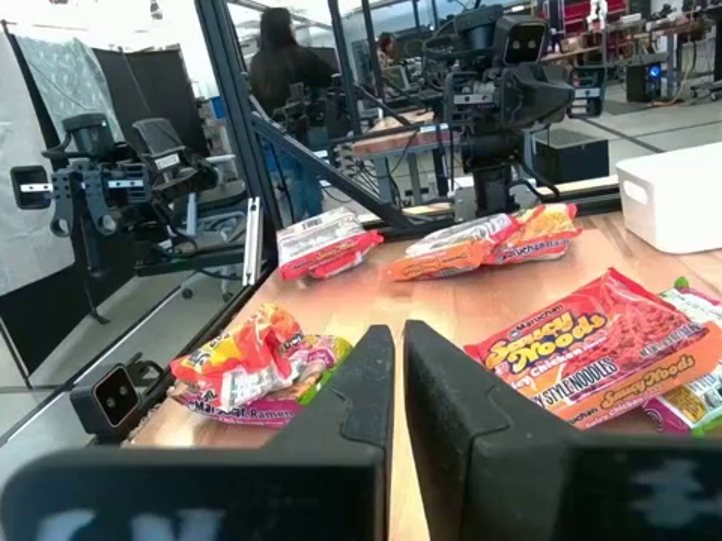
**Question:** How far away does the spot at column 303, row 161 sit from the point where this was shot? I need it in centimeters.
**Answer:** roughly 75.4 cm

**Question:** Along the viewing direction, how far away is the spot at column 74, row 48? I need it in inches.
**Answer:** roughly 132.9 in

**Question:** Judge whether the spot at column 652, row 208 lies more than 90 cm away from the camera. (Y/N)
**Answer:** N

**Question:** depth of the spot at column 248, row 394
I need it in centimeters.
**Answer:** roughly 34.7 cm

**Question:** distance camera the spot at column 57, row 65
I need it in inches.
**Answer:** roughly 125.4 in

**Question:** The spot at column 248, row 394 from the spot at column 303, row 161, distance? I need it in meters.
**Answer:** roughly 0.483 m

